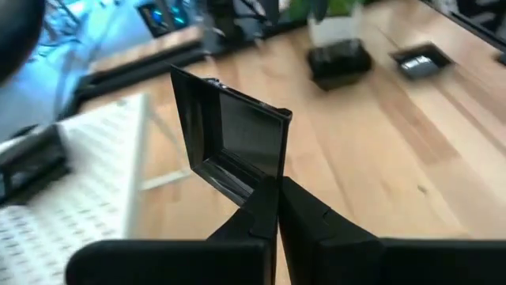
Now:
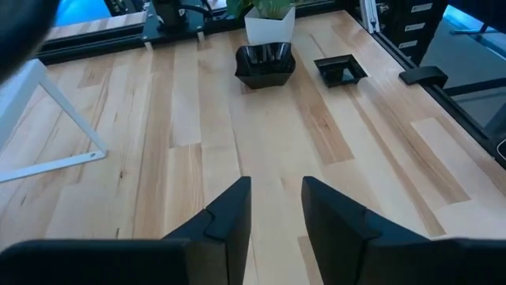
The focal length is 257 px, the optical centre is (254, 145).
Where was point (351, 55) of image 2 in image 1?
[430, 42]
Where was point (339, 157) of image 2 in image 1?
[442, 155]
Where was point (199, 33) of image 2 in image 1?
[256, 40]
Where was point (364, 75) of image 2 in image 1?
[450, 62]
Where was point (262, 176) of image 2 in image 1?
[360, 182]
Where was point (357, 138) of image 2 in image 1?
[458, 133]
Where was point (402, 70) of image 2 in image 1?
[495, 50]
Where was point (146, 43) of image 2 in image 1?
[206, 57]
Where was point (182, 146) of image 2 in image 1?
hidden
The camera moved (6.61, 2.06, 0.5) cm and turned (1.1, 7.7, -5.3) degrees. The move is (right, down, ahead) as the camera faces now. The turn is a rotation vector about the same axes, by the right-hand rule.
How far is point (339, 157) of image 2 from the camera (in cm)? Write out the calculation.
Match in image 1: (442, 155)
Lens distortion: small
With the camera's turn undone = (442, 155) rotated by (-1.1, -7.7, 5.3) degrees = (392, 173)
Parallax in x = 392 - 339 = 53 px
Pixels from centre = 392 - 254 = 138 px
Depth = (focal length * move right - pixels from centre * move ahead) / parallax = (257 * 6.61 - 138 * 0.5) / 53 = (1698.77 - 69) / 53 = 1629.77 / 53 = 30.8 cm
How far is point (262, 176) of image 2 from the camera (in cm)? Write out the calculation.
Match in image 1: (360, 182)
Lens distortion: small
With the camera's turn undone = (360, 182) rotated by (-1.1, -7.7, 5.3) degrees = (318, 193)
Parallax in x = 318 - 262 = 56 px
Pixels from centre = 318 - 254 = 64 px
Depth = (focal length * move right - pixels from centre * move ahead) / parallax = (257 * 6.61 - 64 * 0.5) / 56 = (1698.77 - 32) / 56 = 1666.77 / 56 = 29.8 cm
